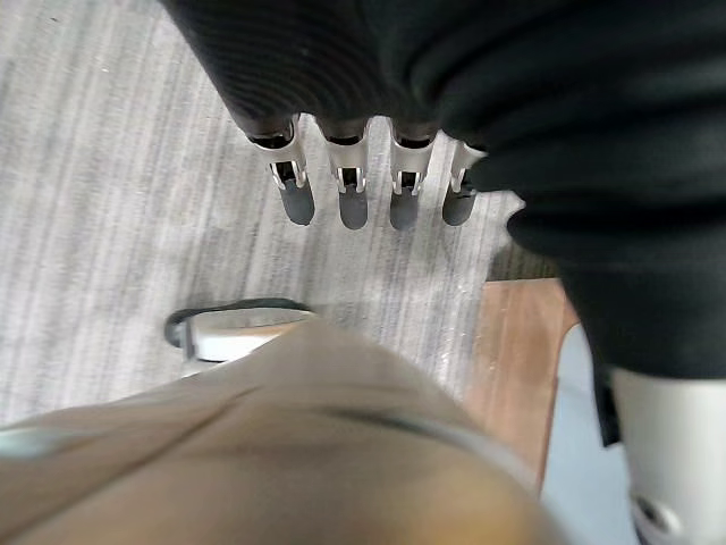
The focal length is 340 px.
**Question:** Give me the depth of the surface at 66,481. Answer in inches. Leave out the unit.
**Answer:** 2.8

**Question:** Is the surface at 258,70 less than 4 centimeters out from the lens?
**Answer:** No.

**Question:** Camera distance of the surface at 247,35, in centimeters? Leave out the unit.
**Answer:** 6.1

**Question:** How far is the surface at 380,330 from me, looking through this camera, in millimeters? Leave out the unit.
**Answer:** 527

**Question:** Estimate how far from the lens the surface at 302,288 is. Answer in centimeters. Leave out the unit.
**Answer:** 49.7

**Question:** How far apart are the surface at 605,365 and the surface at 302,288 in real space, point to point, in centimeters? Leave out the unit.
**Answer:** 45.7

